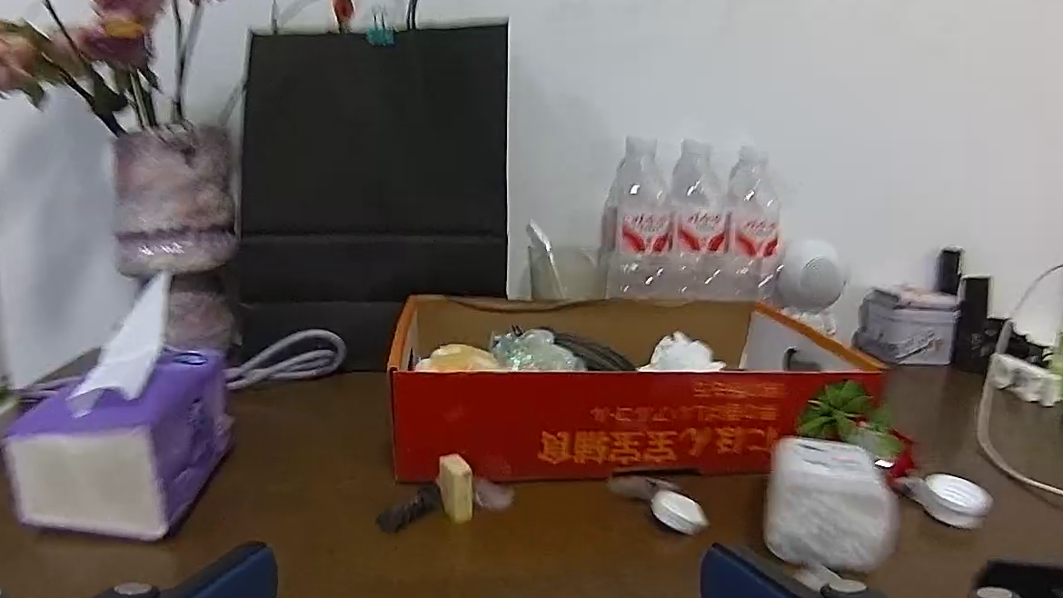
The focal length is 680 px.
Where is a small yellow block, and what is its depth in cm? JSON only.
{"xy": [455, 475], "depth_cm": 35.3}
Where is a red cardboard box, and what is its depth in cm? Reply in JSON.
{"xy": [586, 422], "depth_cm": 39.6}
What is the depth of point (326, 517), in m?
0.363
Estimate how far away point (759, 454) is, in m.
0.412
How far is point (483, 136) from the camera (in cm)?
58.0
